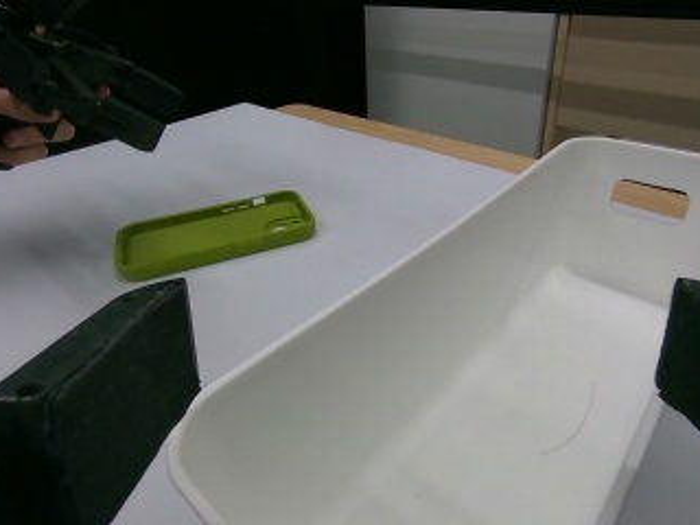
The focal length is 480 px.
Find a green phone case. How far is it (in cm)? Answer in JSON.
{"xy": [171, 243], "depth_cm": 38.3}
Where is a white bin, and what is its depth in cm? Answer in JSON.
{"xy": [451, 405], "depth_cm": 23.6}
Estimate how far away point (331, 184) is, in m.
0.471
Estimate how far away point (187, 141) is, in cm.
60.3
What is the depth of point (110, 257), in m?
0.372
